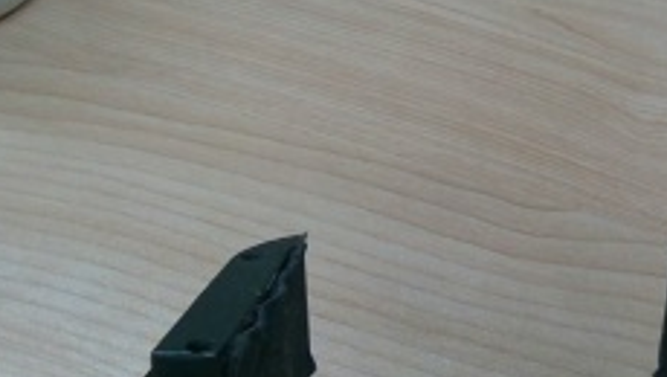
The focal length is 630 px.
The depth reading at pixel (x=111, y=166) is 20 centimeters.
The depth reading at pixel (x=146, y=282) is 17 centimeters.
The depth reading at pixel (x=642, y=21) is 23 centimeters.
